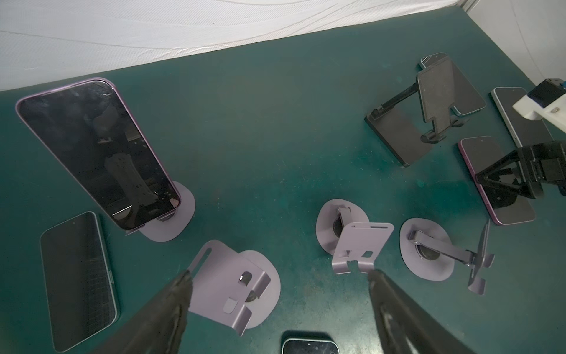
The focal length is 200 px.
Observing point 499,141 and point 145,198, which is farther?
point 499,141

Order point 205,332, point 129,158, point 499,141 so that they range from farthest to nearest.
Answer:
1. point 499,141
2. point 205,332
3. point 129,158

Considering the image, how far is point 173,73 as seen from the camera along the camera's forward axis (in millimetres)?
403

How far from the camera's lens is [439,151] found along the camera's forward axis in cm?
36.6

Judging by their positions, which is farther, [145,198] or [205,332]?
[205,332]

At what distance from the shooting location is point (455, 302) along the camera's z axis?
0.278 meters

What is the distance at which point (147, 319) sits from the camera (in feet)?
0.216

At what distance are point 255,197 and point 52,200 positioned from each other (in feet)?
1.013

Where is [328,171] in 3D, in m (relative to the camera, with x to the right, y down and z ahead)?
(0.085, 0.003, 0.342)

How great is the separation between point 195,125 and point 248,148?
107 mm

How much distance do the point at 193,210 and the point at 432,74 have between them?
1.266 feet

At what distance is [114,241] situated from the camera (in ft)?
0.937

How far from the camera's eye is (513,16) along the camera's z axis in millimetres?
485

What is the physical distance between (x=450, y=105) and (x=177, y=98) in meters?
0.458

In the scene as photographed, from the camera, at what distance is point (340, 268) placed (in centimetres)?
26.0

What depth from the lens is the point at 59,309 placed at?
0.250 m

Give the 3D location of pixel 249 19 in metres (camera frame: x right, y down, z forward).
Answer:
(-0.062, -0.290, 0.410)

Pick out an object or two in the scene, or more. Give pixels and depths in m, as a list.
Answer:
- purple-cased phone (98, 150): 0.193 m
- empty lilac stand (233, 285): 0.201 m
- lilac phone stand (180, 220): 0.299 m
